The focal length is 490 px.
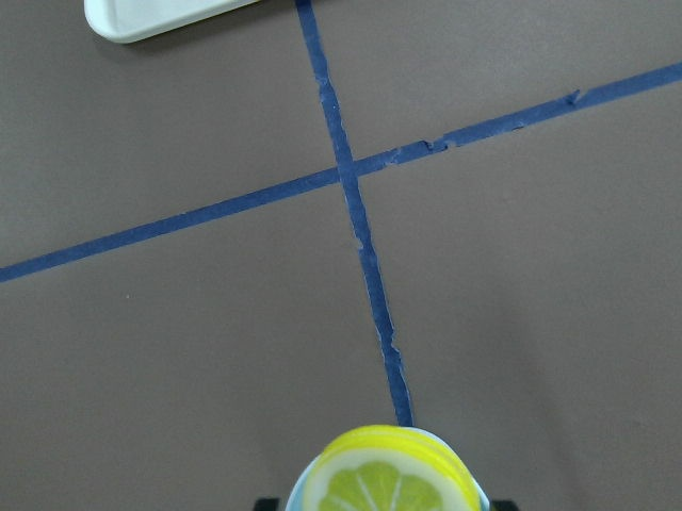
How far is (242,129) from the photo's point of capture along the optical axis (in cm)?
31.0

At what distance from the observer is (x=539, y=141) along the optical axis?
26.9 centimetres

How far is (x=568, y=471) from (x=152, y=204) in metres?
0.278

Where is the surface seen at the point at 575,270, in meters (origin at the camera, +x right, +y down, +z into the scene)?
(0.120, 0.009, 0.253)

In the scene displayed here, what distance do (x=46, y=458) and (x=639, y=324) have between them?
0.344 meters

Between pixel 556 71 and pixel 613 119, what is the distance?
0.133ft

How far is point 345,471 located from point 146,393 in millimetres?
172

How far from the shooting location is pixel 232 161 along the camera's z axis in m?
0.308

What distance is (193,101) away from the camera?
0.322 metres

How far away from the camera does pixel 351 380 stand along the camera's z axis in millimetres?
268

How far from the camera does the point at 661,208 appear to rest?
25.0 cm

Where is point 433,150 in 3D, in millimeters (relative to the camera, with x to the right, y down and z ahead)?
(52, -59, 281)

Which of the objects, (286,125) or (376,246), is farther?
(286,125)

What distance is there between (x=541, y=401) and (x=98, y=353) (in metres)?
0.257

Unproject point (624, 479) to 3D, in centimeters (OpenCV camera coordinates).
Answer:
(13.3, 10.7, 23.2)

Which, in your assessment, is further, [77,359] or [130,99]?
[130,99]

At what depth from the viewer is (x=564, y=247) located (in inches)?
10.08

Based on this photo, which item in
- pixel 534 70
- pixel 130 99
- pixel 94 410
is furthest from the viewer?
pixel 130 99

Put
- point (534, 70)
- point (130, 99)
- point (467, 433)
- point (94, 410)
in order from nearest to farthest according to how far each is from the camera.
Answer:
point (467, 433)
point (534, 70)
point (94, 410)
point (130, 99)

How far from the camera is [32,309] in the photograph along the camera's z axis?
0.320 m

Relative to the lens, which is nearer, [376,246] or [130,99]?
[376,246]

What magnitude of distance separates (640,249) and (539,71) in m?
0.111

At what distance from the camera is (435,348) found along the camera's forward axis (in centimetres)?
26.1
